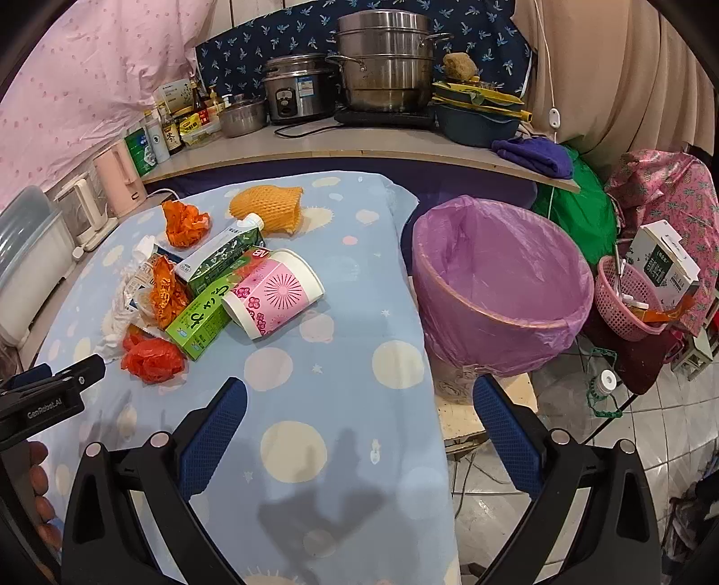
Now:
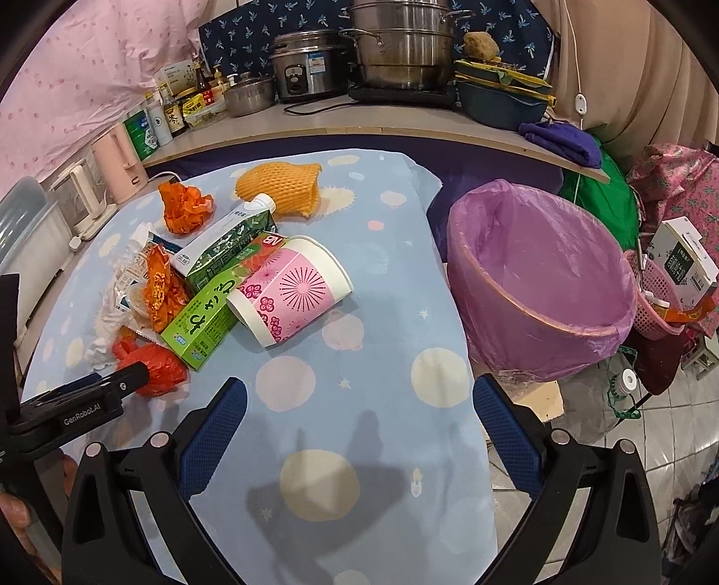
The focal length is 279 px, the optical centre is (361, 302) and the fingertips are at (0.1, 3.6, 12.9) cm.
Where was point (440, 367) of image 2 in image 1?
[397, 356]
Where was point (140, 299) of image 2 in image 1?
[147, 302]
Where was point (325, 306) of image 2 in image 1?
[301, 306]
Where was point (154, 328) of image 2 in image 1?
[159, 325]
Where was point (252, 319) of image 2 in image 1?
[242, 316]
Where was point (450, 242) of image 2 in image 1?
[413, 253]
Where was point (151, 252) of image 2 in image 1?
[157, 262]
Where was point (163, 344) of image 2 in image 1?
[167, 338]
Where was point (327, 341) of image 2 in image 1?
[303, 335]
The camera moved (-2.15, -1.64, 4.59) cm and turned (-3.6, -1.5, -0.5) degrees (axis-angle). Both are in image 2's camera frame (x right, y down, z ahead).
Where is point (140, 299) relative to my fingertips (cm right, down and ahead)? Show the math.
Same point in image 1: (147, 302)
Lens distortion: too large to triangulate
Depth by eye ≈ 22.1 cm
Right of the camera ≈ -22.8 cm
Down from the camera ≈ -0.2 cm
Offset = (right, down, depth) - fingertips = (-22.8, -0.2, 22.1) - (0.1, 3.6, 12.9) = (-22.9, -3.8, 9.2) cm
Between the fingers? no
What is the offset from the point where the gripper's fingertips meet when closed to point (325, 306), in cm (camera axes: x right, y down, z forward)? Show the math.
Same point in image 1: (301, 306)
Lens distortion: small
Without the rotation = (301, 306) rotated by (3.6, 1.5, 0.5) degrees = (309, 288)
Parallax in y = 288 - 306 = -18 px
Pixels from centre = 288 - 302 = -14 px
Depth = (focal length × move down - pixels from centre × move ahead) / parallax = (279 × (-1.64) - (-14) × 4.59) / (-18) = (-457.56 - (-64.26)) / (-18) = -393.3 / (-18) = 21.9 cm
Right of the camera = (x - centre x) × depth / focal length = (325 - 361) × 21.9 / 279 = -2.8 cm
Down from the camera = (y - centre y) × depth / focal length = (306 - 302) × 21.9 / 279 = 0.3 cm
Offset = (right, down, depth) - fingertips = (-2.8, 0.3, 21.9) - (0.1, 3.6, 12.9) = (-2.9, -3.3, 9.0) cm
Between the fingers? no
